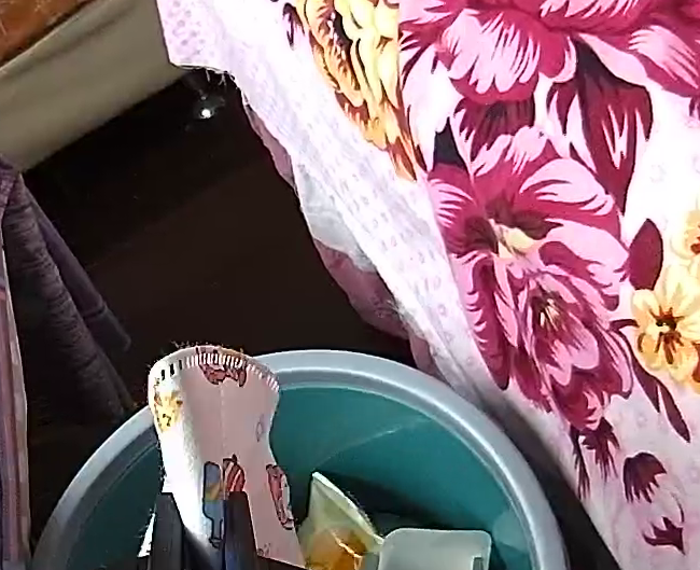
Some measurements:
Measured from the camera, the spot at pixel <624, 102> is 6.9 in away.
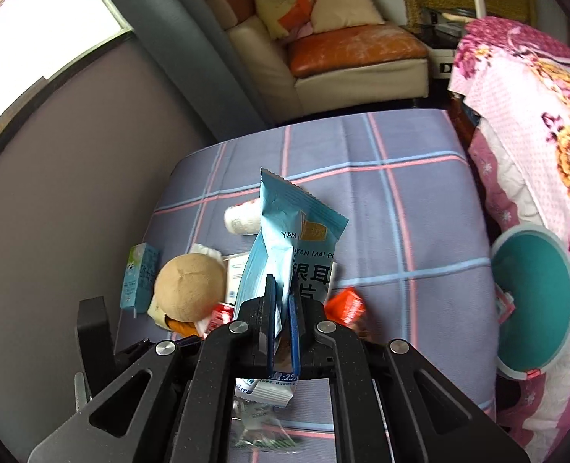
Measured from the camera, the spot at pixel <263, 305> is 3.7 in away.
